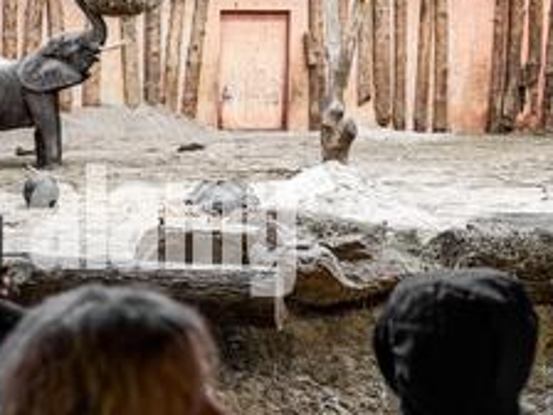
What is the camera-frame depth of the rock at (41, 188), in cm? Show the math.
Edge pixels: (22, 190), (59, 190)
Actual span across the line of sight ≈ 20.1 cm
Span in the image = 59 − 22 = 37 px
Focal length ≈ 1200 px
Depth = focal length × actual span ÷ span in the image = 1200 × 20.1 ÷ 37 = 651.9 cm
